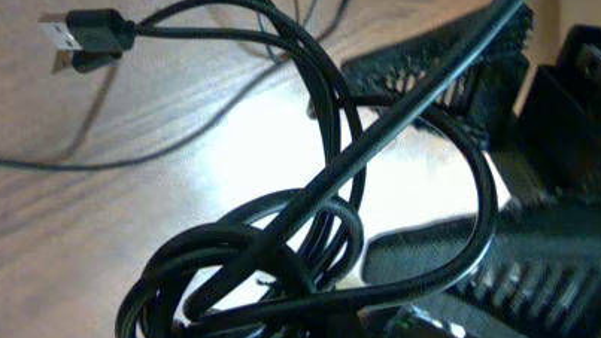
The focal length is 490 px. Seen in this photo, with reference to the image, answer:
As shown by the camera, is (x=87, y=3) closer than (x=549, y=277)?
No

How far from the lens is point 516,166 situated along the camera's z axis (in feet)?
0.642

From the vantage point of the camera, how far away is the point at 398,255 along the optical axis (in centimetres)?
11.3

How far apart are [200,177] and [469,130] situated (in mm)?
218

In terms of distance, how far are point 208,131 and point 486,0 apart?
1.417 ft

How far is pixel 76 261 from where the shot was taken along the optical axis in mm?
318

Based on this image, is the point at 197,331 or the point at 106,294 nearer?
the point at 197,331

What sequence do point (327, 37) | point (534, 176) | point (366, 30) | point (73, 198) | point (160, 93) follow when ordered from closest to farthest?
point (534, 176), point (73, 198), point (160, 93), point (327, 37), point (366, 30)

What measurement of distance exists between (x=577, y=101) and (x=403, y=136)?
37.3 centimetres

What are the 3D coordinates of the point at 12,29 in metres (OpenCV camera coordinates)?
(-0.154, -0.075, 0.262)

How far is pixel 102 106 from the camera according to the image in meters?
0.305

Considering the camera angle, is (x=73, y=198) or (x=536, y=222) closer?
(x=536, y=222)

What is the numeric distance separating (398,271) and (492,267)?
0.022 metres

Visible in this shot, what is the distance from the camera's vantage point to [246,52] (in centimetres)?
36.8

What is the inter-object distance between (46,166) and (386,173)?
342 millimetres

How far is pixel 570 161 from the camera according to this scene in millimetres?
167

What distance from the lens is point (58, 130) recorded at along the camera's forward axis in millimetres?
291

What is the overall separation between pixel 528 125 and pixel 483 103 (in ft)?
0.067

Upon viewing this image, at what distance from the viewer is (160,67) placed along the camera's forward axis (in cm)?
32.4

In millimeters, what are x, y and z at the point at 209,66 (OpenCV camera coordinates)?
(-65, -74, 350)

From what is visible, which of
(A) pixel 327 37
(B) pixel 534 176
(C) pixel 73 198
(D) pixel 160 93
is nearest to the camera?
(B) pixel 534 176

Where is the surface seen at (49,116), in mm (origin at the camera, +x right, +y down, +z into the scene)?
(-145, -31, 286)

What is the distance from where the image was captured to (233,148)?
0.381 m
